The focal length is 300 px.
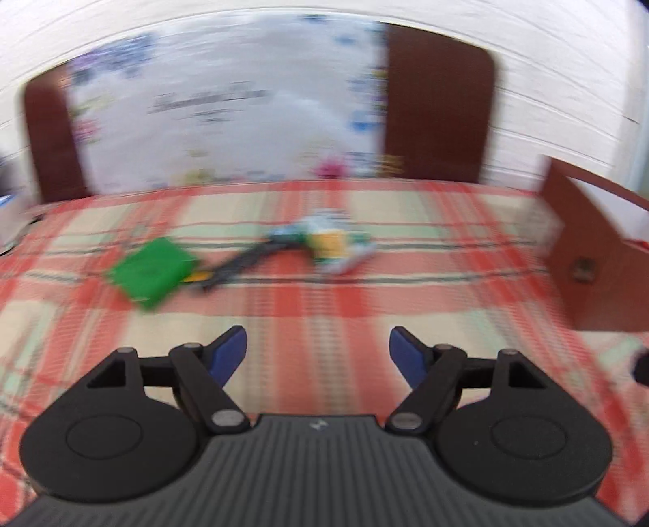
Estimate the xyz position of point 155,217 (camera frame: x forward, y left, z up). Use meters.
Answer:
(0.309, 0.182, 0.053)

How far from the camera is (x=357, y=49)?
0.310 meters

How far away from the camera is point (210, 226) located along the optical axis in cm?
29.6

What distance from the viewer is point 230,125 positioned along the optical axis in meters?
0.358

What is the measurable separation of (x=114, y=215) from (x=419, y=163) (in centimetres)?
42.4

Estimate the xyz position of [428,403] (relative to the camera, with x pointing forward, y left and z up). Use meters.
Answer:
(0.066, -0.028, -0.035)

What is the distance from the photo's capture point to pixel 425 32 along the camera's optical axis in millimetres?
294

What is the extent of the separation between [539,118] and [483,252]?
1.118ft

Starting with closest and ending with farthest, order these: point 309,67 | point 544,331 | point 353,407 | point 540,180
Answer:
point 353,407 → point 544,331 → point 540,180 → point 309,67

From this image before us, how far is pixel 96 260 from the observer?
24.9cm

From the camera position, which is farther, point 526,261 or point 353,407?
point 526,261

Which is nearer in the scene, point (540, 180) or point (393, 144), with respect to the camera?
point (540, 180)

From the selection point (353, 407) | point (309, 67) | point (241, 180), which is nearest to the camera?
point (353, 407)

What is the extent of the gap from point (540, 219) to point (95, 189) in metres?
0.623

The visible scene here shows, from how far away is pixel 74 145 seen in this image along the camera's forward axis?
33.3 cm

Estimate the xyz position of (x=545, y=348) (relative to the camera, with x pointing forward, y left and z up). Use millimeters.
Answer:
(179, -180, -66)

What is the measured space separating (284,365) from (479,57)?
1.500 ft

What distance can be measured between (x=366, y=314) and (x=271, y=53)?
32.4cm

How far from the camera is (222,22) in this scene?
0.274 m

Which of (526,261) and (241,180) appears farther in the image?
(241,180)

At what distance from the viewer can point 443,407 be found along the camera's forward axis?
6.7 cm

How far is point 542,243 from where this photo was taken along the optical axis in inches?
10.17

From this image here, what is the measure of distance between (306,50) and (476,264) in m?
0.316
